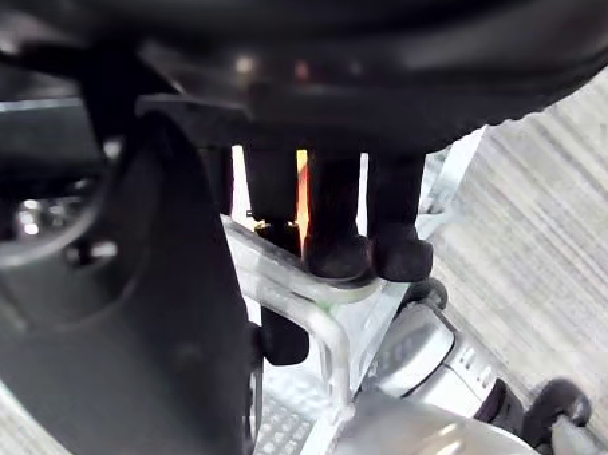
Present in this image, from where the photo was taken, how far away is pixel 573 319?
594 mm

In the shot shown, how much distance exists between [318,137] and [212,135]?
1.7 centimetres

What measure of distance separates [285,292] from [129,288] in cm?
6.3

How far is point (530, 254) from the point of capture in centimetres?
59.7

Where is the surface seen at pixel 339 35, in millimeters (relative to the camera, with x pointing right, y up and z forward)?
(4, 21, 44)

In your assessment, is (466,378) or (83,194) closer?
(83,194)

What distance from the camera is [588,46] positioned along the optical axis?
0.164 feet

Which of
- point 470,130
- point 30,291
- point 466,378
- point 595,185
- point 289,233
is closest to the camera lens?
point 30,291

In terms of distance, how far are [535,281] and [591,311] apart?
95mm

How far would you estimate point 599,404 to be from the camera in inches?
23.66

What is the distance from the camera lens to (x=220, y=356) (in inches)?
2.60

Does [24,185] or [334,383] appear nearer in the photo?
[24,185]

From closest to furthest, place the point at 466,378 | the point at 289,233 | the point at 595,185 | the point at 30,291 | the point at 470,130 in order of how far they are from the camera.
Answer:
the point at 30,291 < the point at 470,130 < the point at 289,233 < the point at 466,378 < the point at 595,185

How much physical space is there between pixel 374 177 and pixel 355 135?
0.176ft

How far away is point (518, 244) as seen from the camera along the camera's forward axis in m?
0.60

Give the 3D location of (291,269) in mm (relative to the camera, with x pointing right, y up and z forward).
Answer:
(-3, -11, 107)

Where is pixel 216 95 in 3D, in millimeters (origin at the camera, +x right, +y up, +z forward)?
(-11, 16, 51)

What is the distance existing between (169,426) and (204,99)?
4.7 centimetres

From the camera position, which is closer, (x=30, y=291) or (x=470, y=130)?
(x=30, y=291)

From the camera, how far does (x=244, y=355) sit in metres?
0.08

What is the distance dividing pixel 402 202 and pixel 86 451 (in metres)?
0.09

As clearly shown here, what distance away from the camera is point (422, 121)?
0.06 meters

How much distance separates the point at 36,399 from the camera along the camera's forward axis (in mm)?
56
